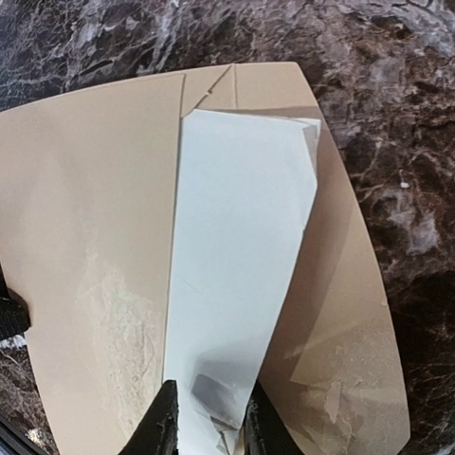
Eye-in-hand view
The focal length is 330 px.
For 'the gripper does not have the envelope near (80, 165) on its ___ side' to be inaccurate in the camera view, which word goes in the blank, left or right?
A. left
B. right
A.
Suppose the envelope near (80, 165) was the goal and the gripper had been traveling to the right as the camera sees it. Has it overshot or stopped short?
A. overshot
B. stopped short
A.
